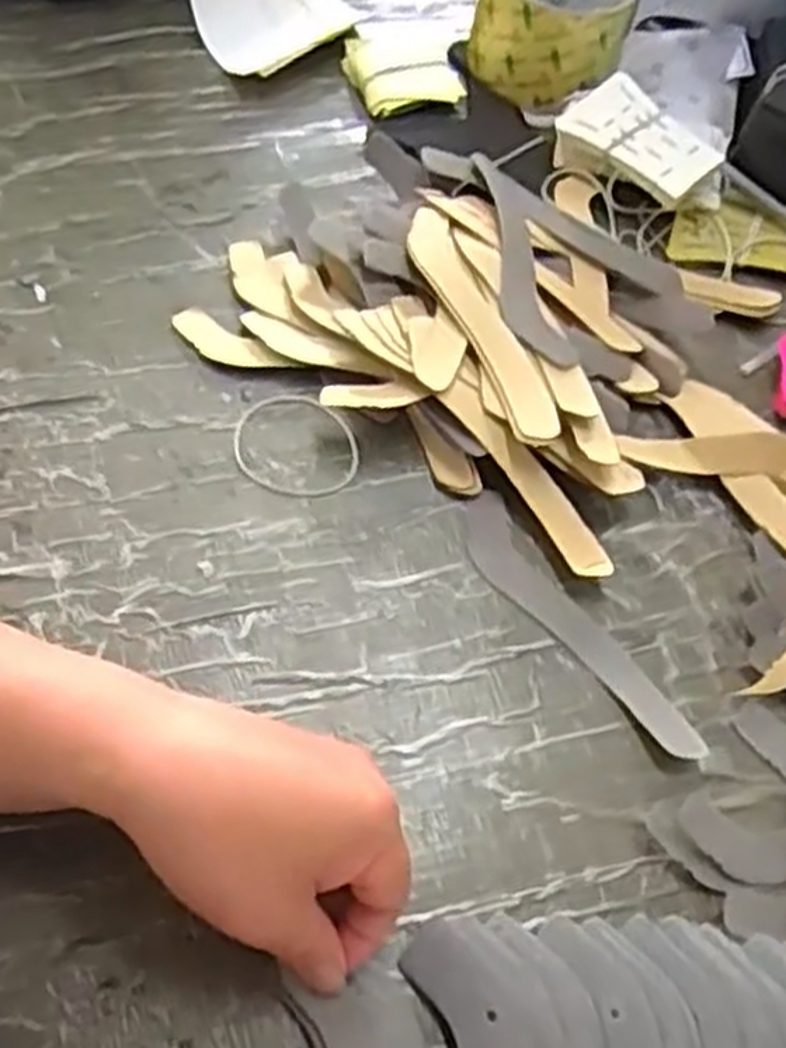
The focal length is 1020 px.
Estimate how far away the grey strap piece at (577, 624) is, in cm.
45.7
